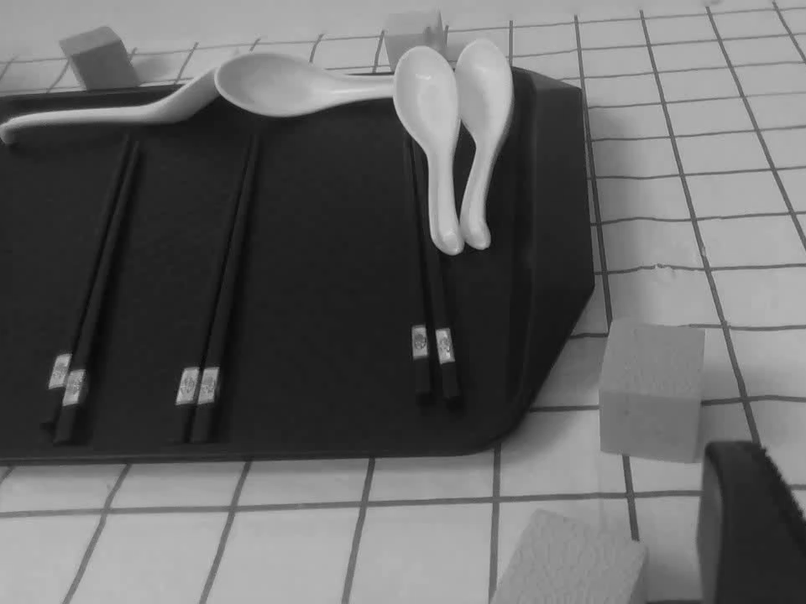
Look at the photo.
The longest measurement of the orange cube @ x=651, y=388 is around 5.0 cm.
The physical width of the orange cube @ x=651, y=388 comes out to 3.5 cm.
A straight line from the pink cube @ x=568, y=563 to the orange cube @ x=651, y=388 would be 6.9 cm long.
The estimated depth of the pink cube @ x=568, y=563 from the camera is 22.7 cm.
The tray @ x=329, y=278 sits 38.2 cm from the camera.
